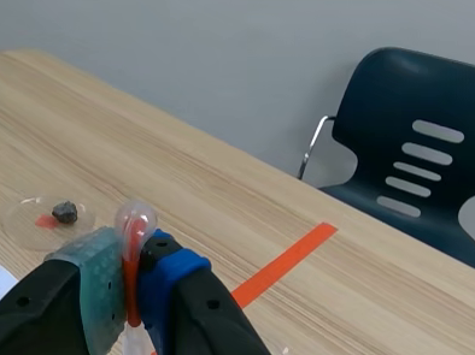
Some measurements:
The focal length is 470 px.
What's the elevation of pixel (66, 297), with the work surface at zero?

~226 millimeters

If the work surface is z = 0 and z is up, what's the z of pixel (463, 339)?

~0 millimeters

